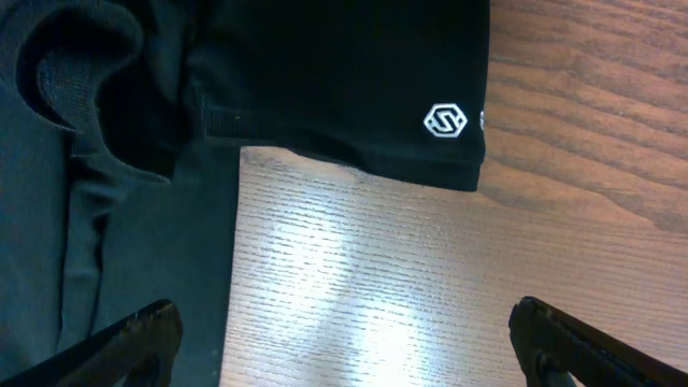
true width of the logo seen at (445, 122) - 1.7 cm
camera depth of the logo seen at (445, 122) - 16.6 cm
